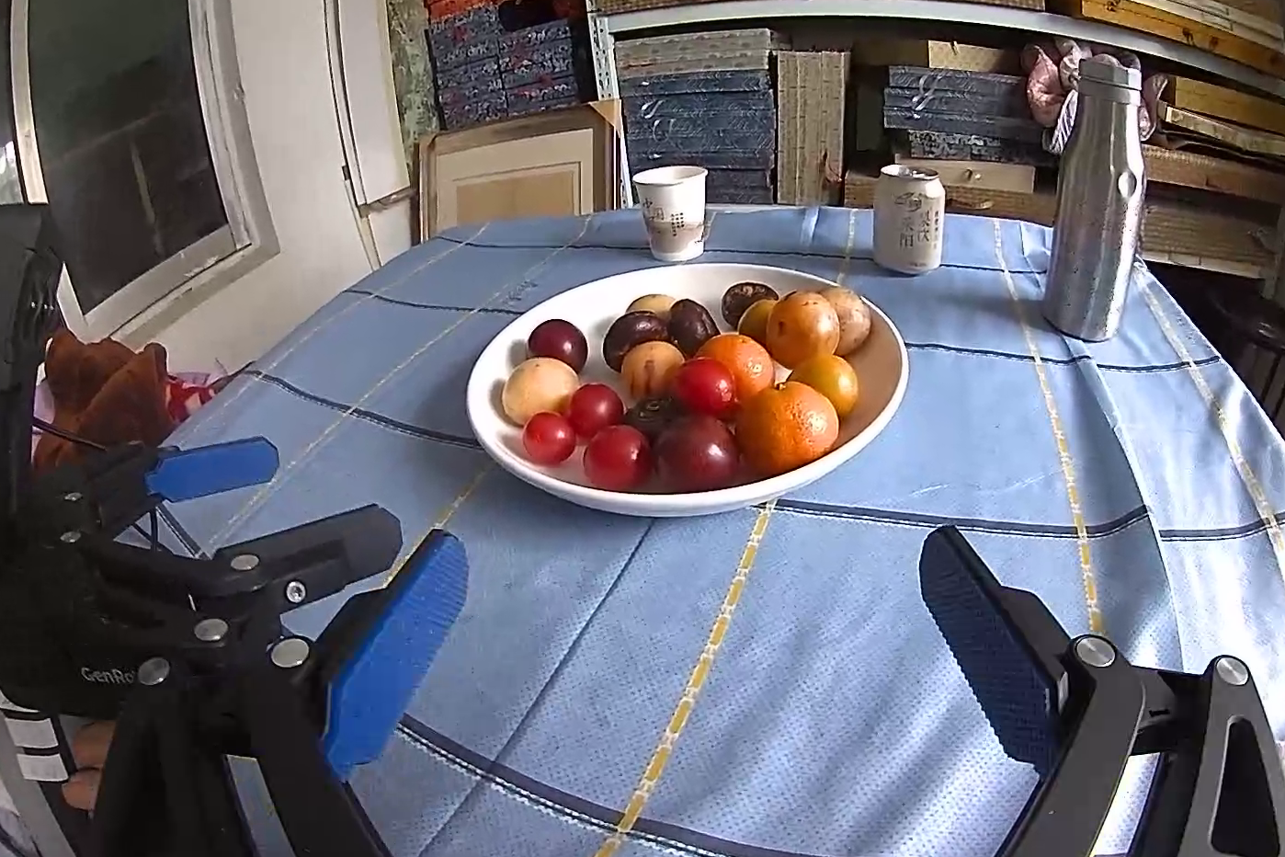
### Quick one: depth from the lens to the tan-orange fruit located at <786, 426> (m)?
0.245 meters from the camera.

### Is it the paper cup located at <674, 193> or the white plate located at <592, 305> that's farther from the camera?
The paper cup, by depth.

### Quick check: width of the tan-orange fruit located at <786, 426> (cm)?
Around 4.6 centimeters across.

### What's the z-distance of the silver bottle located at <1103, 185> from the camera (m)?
Depth: 0.309 meters.

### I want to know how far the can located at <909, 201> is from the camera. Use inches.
I'd estimate 17.4 inches.

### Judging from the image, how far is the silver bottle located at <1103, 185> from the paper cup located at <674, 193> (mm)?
Somewhere around 372 millimeters.

